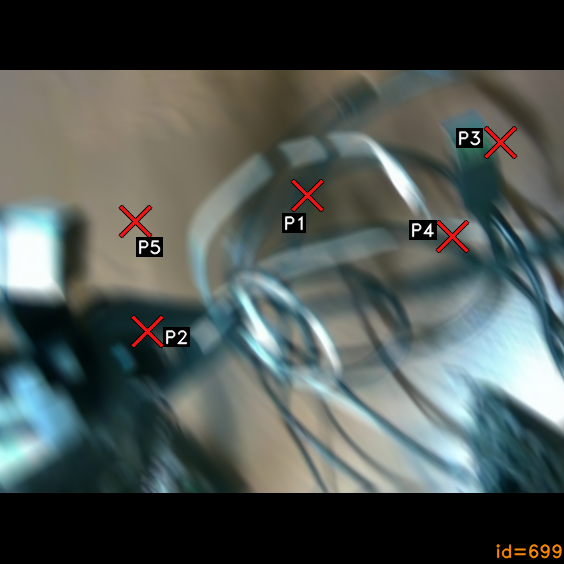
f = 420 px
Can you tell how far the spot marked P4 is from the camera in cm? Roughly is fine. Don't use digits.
Twenty-two centimetres.

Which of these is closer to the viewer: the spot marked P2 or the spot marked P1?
The spot marked P2.

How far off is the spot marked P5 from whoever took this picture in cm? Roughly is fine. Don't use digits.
Fifty-nine centimetres.

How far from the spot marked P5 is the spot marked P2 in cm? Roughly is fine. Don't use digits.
Forty centimetres.

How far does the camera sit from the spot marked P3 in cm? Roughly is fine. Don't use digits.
Nineteen centimetres.

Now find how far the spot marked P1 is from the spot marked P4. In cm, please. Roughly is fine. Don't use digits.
Twelve centimetres.

